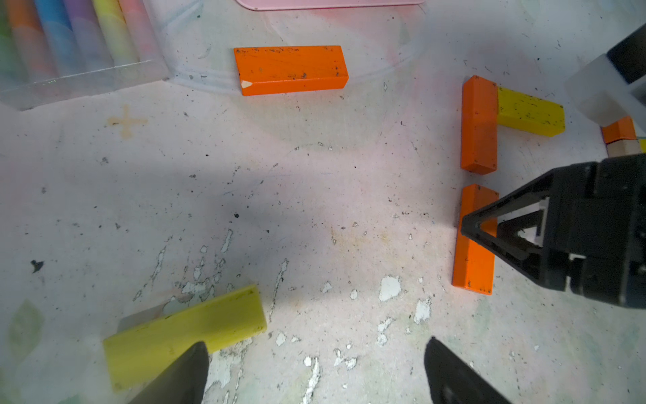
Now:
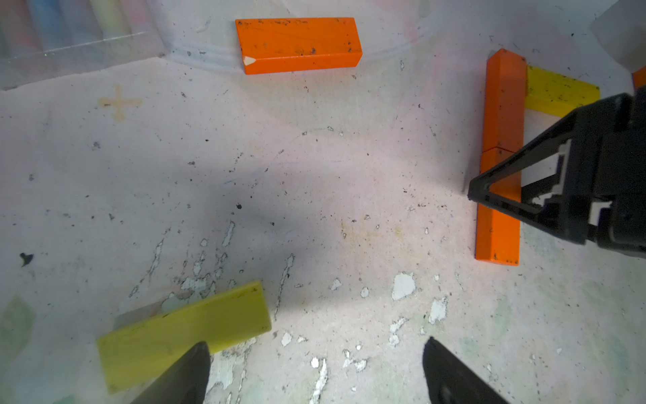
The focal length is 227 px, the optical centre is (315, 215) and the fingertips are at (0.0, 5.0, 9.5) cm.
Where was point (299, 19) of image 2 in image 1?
[291, 47]
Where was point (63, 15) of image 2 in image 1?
[78, 45]
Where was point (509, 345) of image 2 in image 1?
[489, 343]
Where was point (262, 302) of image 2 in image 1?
[258, 304]
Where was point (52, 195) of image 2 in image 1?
[63, 206]
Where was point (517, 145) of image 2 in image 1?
[492, 162]
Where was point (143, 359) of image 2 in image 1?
[146, 358]
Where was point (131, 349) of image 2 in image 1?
[135, 349]
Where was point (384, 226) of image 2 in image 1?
[371, 232]
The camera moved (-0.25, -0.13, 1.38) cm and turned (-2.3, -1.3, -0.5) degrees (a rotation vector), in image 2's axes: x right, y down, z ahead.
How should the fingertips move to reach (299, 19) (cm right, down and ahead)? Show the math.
Match in image 1: (291, 47)
Lens distortion: small
Corrected for the turn = (291, 47) rotated by (2.3, 1.3, 0.5) degrees = (297, 33)
Disparity in y = 33 - 19 = 14 px
Pixels from centre = 33 - 215 = -182 px
Depth = (focal length * move down - pixels from centre * move ahead) / disparity = (227 * (-0.13) - (-182) * 1.38) / 14 = (-29.51 - (-251.16)) / 14 = 221.65 / 14 = 15.8 cm
Right of the camera ~ -1.1 cm
Down from the camera ~ -12.8 cm
Offset = (right, down, depth) - fingertips = (-1.1, -12.8, 15.8) - (0.0, 5.0, 9.5) = (-1.1, -17.8, 6.3) cm
Would the fingertips close on that exact spot? no
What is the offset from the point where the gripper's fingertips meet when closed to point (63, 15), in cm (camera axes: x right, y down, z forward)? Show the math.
Match in image 1: (78, 45)
Lens distortion: small
Corrected for the turn = (78, 45) rotated by (2.3, 1.3, 0.5) degrees = (83, 32)
Disparity in x = 83 - 63 = 20 px
Pixels from centre = 83 - 315 = -232 px
Depth = (focal length * move right - pixels from centre * move ahead) / disparity = (227 * (-0.25) - (-232) * 1.38) / 20 = (-56.75 - (-320.16)) / 20 = 263.41 / 20 = 13.2 cm
Right of the camera ~ -14.6 cm
Down from the camera ~ -11.0 cm
Offset = (right, down, depth) - fingertips = (-14.6, -11.0, 13.2) - (0.0, 5.0, 9.5) = (-14.6, -16.0, 3.7) cm
Would the fingertips close on that exact spot? no
